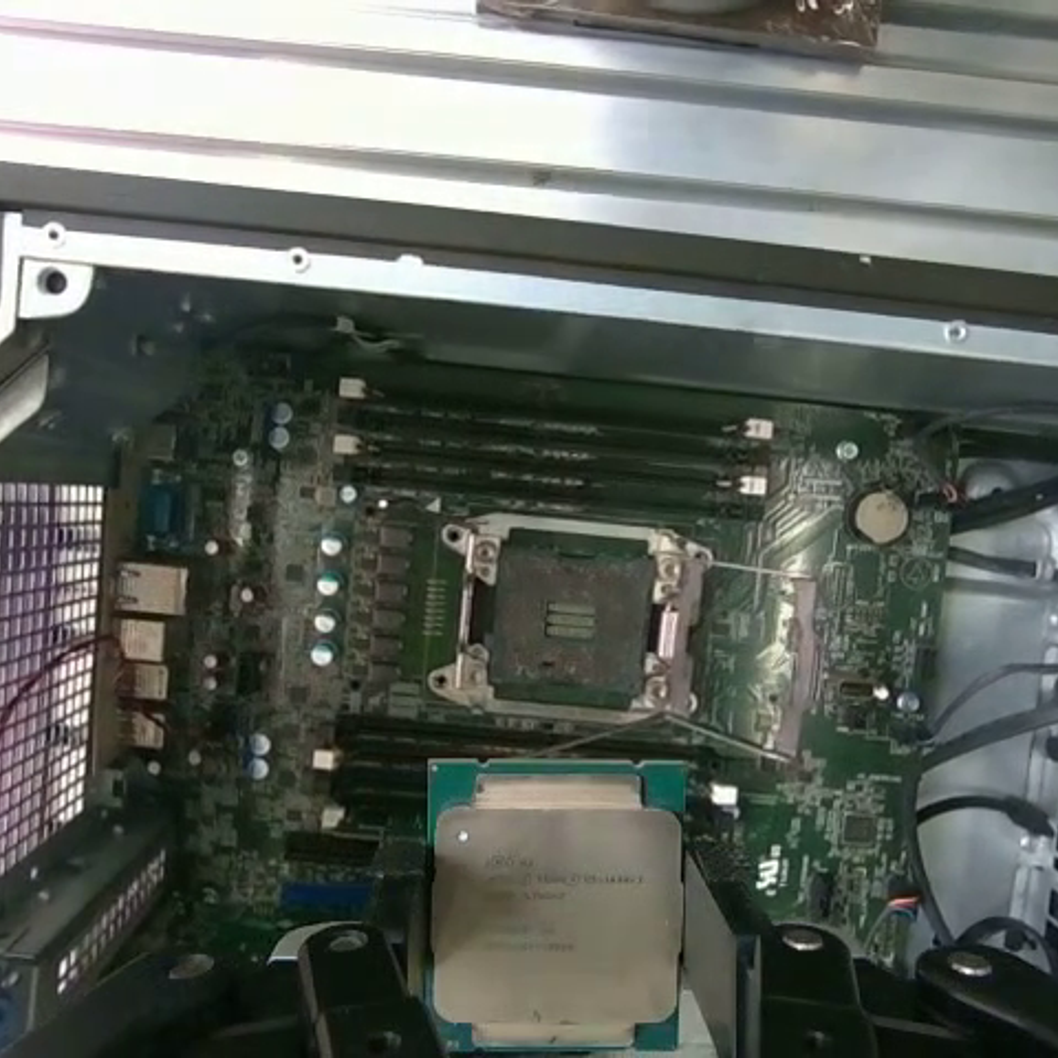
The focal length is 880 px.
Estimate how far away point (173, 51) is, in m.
0.34
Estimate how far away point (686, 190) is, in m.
0.35
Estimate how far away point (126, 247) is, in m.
0.18
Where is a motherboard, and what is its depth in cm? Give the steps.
Location: (441, 560)
Endpoints: (159, 635), (930, 657)
Span in the image = sqrt((930 - 159)^2 + (657 - 635)^2) = 771 px
Physical span: about 28.8 cm
Distance from the camera = focal length * physical span / span in the image = 880 * 28.8 / 771 = 32.9 cm
